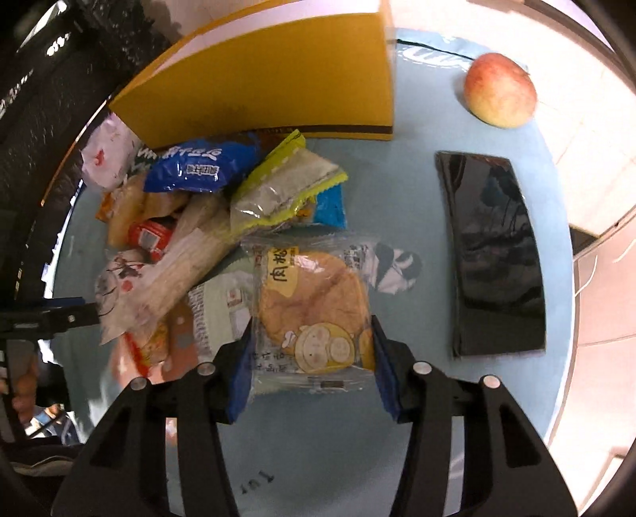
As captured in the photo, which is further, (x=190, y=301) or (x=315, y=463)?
(x=190, y=301)

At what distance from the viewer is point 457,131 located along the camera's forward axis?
17.8cm

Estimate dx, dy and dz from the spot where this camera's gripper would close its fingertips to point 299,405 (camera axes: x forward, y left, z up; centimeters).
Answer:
(1.2, 1.2, -5.9)

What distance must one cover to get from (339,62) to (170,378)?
0.918ft

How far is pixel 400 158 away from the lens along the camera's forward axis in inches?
7.21

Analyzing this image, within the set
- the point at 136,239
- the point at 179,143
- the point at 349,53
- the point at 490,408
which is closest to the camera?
the point at 490,408

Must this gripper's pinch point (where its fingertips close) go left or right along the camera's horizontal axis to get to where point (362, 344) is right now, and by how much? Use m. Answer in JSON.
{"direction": "right", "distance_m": 0.019}

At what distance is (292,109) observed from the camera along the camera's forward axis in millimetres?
179

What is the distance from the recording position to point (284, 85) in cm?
15.3

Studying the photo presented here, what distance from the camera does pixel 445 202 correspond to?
0.528 feet

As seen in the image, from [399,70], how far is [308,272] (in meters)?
0.296

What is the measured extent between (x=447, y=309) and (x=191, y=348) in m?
0.193

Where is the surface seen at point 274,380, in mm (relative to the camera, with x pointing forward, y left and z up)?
(98, 19, -53)

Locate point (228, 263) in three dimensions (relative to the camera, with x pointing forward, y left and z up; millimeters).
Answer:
(186, 69, -2)

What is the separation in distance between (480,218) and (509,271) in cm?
4.3

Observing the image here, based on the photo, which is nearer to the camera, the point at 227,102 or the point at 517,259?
the point at 517,259

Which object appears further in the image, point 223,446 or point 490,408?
point 223,446

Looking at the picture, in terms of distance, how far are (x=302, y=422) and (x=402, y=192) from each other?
178 millimetres

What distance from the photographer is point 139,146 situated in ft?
1.027

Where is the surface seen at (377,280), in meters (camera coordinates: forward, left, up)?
(0.157, -0.040, -0.013)

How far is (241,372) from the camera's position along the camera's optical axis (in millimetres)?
79

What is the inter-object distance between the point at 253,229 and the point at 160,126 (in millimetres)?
221

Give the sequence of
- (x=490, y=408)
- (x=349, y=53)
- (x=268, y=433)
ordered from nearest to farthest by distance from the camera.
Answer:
(x=490, y=408), (x=349, y=53), (x=268, y=433)

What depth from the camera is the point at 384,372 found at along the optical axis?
0.272ft

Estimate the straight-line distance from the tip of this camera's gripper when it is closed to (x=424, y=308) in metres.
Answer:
0.069

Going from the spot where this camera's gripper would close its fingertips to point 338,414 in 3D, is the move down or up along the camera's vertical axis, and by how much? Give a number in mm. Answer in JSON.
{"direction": "down", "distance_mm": 61}

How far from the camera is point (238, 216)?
146 millimetres
